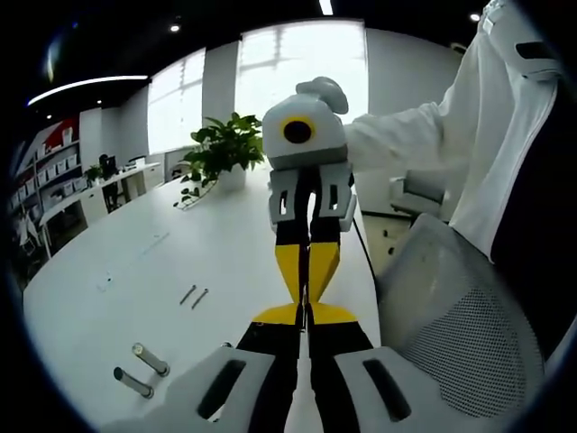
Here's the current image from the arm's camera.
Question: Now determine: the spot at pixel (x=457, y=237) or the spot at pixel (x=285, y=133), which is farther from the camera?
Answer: the spot at pixel (x=457, y=237)

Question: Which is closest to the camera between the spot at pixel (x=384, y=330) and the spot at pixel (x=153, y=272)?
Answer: the spot at pixel (x=384, y=330)

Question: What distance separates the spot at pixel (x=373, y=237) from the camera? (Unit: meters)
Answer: 1.904 meters

